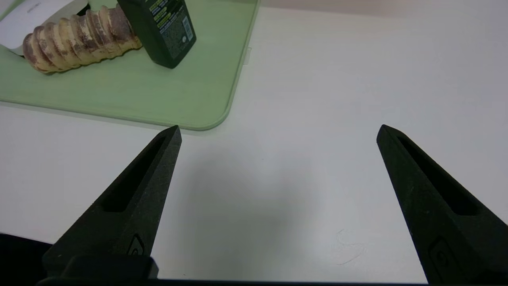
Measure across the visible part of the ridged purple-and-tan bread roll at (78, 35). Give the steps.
Real span ~ 6.0 cm
Edges: (72, 16), (87, 64)
Span in pixels = sqrt((87 - 72)**2 + (64 - 16)**2) = 50 px
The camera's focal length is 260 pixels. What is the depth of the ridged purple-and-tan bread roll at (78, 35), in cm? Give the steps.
Depth = focal length * real span / span in pixels = 260 * 6.0 / 50 = 31.2 cm
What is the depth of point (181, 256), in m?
0.24
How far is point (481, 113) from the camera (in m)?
0.29
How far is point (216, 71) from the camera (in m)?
0.33
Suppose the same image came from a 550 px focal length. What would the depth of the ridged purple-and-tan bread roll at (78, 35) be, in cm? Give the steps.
Depth = focal length * real span / span in pixels = 550 * 6.0 / 50 = 66.0 cm
